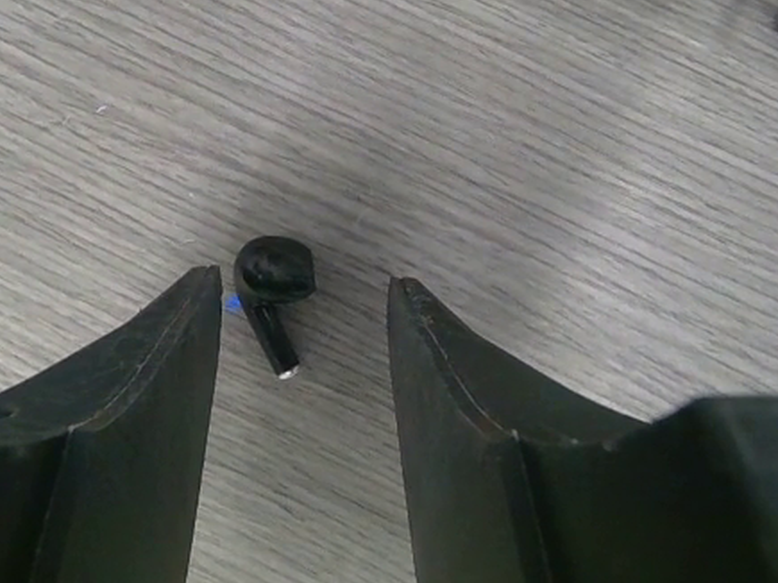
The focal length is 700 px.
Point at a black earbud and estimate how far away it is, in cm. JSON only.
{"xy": [272, 263], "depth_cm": 15.0}
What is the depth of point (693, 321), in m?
0.157
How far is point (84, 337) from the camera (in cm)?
16.3
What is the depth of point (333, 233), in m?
0.161
